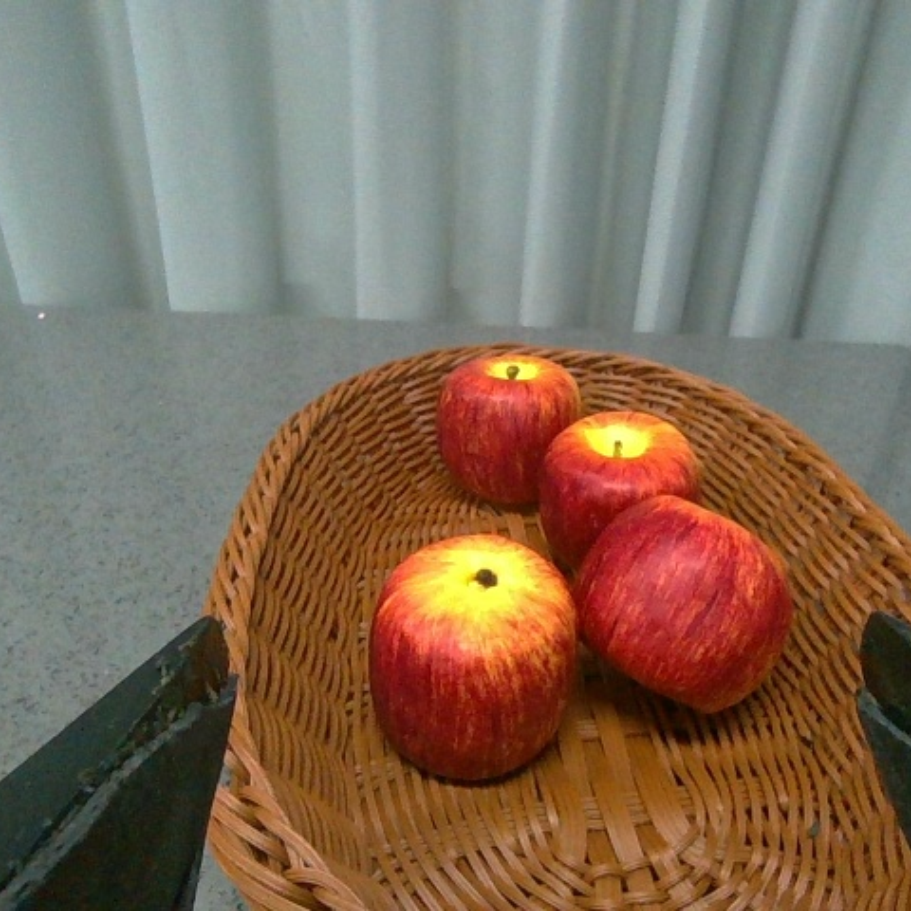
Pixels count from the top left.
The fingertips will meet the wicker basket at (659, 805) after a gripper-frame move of 5.1 centimeters right, 14.3 centimeters down and 7.2 centimeters forward.
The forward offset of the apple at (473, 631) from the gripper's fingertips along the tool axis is 8.8 centimeters.
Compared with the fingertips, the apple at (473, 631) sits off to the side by 0.7 centimeters left.
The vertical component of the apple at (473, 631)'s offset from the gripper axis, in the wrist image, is 8.5 centimeters down.
